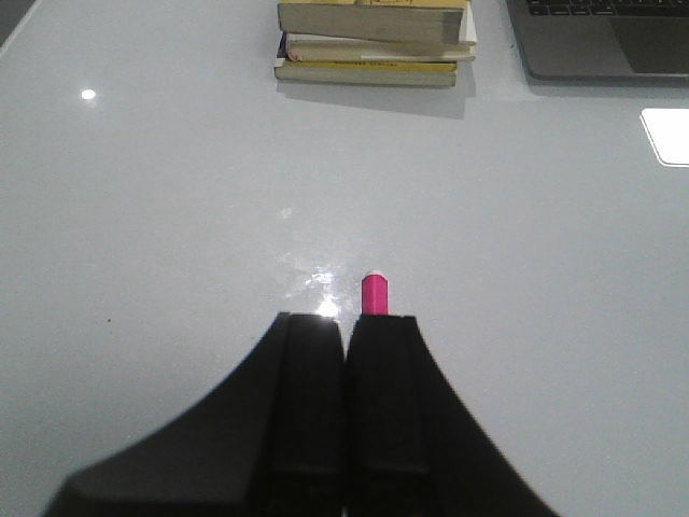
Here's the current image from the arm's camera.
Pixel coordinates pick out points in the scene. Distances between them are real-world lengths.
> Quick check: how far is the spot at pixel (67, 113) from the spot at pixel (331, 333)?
About 413 mm.
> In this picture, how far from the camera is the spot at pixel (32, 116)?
Depth: 430 mm.
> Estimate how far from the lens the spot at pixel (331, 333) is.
Estimated at 105 mm.
